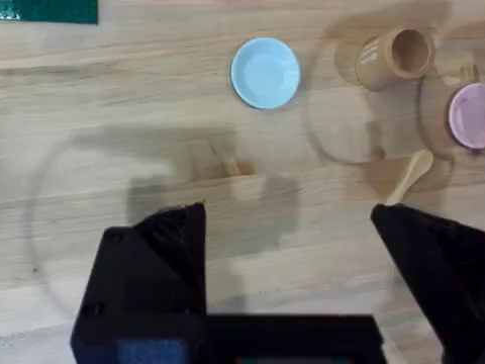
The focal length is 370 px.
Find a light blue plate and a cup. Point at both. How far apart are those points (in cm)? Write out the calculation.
Light blue plate: pixel (266, 74), depth ≈ 41.9 cm
Cup: pixel (394, 60), depth ≈ 42.2 cm
Difference across the image ≈ 14.9 cm
Depth difference = 42.2 - 41.9 = 0.3 cm
Total distance = √(difference across the image² + depth difference²) = √(14.9² + 0.3²) = 14.9 cm
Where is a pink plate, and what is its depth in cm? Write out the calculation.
Location: (473, 106)
Edge pixels: (473, 83), (473, 148)
Size in pixels = 148 - 83 = 65 px
Real size ≈ 7.9 cm
Depth = focal length · real size / size in pixels = 370 · 7.9 / 65 = 45.0 cm
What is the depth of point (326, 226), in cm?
44.0
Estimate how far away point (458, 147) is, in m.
0.46
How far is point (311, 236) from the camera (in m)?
0.44
